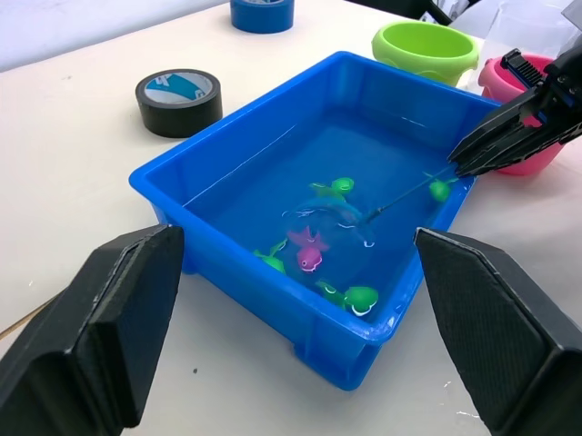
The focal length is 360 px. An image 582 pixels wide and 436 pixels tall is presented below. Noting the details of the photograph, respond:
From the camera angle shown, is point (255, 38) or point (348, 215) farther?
point (255, 38)

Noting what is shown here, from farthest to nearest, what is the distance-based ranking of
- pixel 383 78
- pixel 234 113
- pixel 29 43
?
1. pixel 29 43
2. pixel 383 78
3. pixel 234 113

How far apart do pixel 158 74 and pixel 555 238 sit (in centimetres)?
42.3

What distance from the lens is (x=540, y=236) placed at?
309mm

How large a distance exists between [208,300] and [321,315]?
0.105 meters

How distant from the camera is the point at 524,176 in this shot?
1.213ft

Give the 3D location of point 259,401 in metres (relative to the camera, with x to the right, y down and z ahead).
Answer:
(-0.016, 0.105, 0.206)

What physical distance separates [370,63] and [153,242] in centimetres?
35.2

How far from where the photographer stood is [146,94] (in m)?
0.376

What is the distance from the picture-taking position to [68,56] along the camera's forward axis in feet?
1.612

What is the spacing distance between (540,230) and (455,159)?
0.124 m

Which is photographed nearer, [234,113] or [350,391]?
[350,391]

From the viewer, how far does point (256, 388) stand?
211mm

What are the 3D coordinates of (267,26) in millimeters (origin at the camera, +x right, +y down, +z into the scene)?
(-35, -329, 613)

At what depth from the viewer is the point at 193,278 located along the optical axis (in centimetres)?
25.6

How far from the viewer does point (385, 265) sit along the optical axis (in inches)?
10.38

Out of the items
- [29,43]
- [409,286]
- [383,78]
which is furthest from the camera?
[29,43]

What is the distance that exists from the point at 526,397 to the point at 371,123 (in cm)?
37.3

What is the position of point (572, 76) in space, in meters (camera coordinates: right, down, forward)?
(0.182, -0.091, 0.227)

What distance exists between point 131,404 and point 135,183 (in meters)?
0.178

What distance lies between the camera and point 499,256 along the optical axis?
71 millimetres

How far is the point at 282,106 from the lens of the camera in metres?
0.324

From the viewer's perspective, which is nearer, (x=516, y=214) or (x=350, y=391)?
(x=350, y=391)
